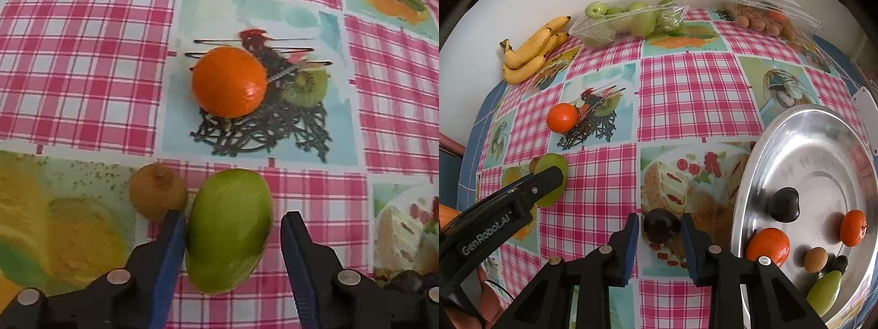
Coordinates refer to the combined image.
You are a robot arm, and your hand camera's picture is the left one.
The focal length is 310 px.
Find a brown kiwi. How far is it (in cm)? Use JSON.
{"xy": [157, 190], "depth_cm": 12.6}
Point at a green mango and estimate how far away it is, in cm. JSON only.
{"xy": [228, 231], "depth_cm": 11.4}
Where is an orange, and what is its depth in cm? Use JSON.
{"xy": [229, 82], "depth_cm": 14.2}
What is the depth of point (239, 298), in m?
0.137
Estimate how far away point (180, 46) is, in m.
0.175
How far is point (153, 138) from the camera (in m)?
0.154
